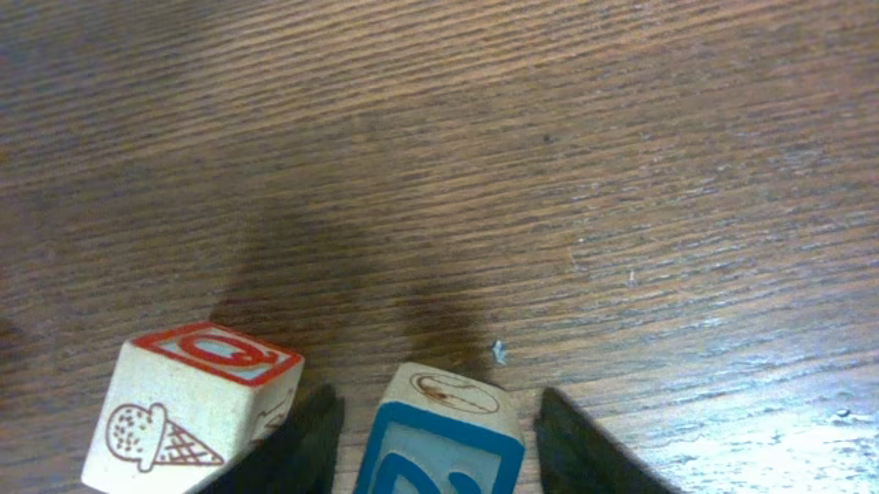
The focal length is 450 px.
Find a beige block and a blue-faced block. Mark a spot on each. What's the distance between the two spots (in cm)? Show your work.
Beige block: pixel (206, 382), depth ≈ 9.0 cm
Blue-faced block: pixel (447, 445), depth ≈ 8.4 cm
Difference in the image plane ≈ 5.0 cm
Depth difference = 9.0 − 8.4 = 0.6 cm
Total distance = √(difference in the image plane² + depth difference²) = √(5.0² + 0.6²) = 5.0 cm
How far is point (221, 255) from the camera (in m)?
0.12
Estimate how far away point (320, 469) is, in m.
0.08
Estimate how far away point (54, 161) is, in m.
0.13
